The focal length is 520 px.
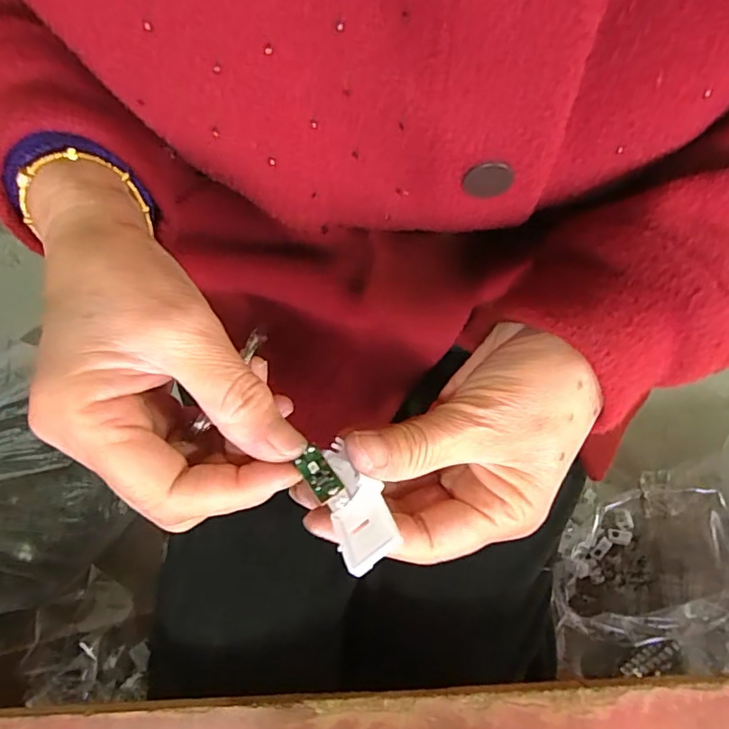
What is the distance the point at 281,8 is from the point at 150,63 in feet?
0.16

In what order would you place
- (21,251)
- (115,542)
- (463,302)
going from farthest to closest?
(21,251), (115,542), (463,302)

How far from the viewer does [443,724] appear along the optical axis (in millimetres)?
187

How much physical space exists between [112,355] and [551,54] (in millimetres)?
164

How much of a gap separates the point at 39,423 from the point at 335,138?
0.513 ft

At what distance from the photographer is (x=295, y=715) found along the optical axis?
0.625 ft

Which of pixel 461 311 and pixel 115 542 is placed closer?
pixel 461 311

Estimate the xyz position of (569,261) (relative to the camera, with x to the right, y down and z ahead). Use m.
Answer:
(0.083, -0.039, 0.221)

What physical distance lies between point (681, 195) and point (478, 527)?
0.477ft

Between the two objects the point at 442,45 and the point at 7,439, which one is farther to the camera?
the point at 7,439

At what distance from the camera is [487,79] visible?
186 millimetres

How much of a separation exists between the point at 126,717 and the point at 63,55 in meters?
0.28

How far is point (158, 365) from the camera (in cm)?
17.1

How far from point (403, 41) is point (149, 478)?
0.16 meters

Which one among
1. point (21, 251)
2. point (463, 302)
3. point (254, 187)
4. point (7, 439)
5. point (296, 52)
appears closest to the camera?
point (296, 52)

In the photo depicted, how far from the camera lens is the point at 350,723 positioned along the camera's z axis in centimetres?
18.9

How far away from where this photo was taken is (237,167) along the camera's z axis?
0.743 feet

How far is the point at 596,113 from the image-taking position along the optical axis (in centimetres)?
19.9

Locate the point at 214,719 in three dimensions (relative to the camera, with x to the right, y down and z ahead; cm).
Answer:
(-6.0, 14.3, 19.1)

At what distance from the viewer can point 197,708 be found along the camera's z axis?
0.632 feet

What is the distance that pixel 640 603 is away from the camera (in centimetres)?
64.9

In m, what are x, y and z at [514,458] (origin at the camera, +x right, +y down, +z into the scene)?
(0.056, 0.036, 0.192)

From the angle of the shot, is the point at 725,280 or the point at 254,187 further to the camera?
the point at 254,187
